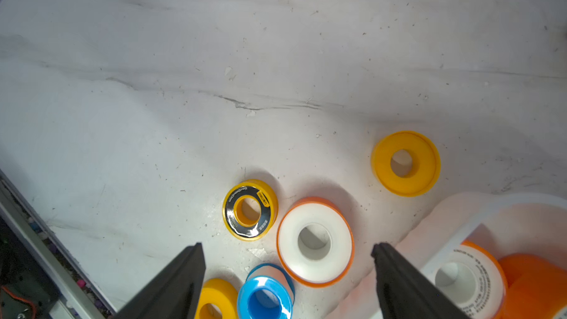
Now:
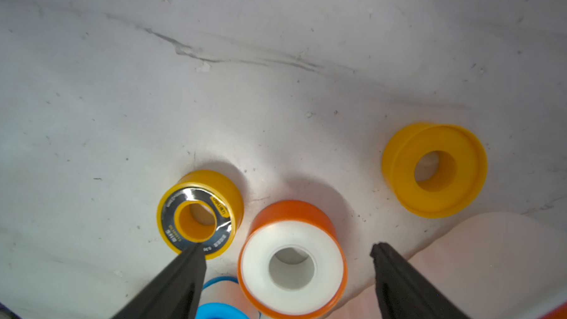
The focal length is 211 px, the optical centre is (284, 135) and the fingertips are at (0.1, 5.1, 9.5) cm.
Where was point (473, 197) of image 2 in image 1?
[436, 179]
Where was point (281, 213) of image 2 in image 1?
[304, 201]
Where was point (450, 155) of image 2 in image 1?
[412, 151]
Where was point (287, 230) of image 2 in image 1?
[309, 210]
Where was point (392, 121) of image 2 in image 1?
[373, 135]
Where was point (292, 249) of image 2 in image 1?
[314, 229]
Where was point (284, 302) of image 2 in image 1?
[311, 271]
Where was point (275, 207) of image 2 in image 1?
[300, 200]
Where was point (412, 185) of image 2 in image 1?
[391, 175]
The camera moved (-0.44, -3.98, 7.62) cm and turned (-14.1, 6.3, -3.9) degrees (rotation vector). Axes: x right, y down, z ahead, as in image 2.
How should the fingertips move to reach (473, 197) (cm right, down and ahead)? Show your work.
Same point in image 1: (436, 179)
Lens distortion: small
With the camera's turn undone = (436, 179) rotated by (14.1, -6.3, 3.9) degrees = (399, 134)
Parallax in x = 399 − 473 = -74 px
Pixels from centre = 399 − 284 = 115 px
Depth = (focal length × move right − pixels from centre × move ahead) ÷ parallax = (211 × (-0.44) − 115 × 7.62) ÷ (-74) = (-92.84 − 876.3) ÷ (-74) = -969.14 ÷ (-74) = 13.1 cm
Right of the camera ≈ 11.8 cm
Down from the camera ≈ 3.6 cm
From the fingertips = (right, down, depth) − fingertips = (11.8, 3.6, 13.1) − (0.1, 5.1, 9.5) = (11.7, -1.5, 3.6) cm
Between the fingers? no
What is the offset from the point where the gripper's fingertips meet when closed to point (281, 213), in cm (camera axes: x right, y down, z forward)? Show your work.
Same point in image 1: (304, 201)
Lens distortion: small
With the camera's turn undone = (304, 201) rotated by (14.1, -6.3, 3.9) degrees = (278, 147)
Parallax in y = 147 − 213 = -66 px
Pixels from centre = 147 − 135 = 12 px
Depth = (focal length × move down − pixels from centre × move ahead) ÷ parallax = (211 × (-3.98) − 12 × 7.62) ÷ (-66) = (-839.78 − 91.44) ÷ (-66) = -931.22 ÷ (-66) = 14.1 cm
Right of the camera ≈ -0.2 cm
Down from the camera ≈ 4.8 cm
From the fingertips = (right, down, depth) − fingertips = (-0.2, 4.8, 14.1) − (0.1, 5.1, 9.5) = (-0.3, -0.3, 4.6) cm
Between the fingers? no
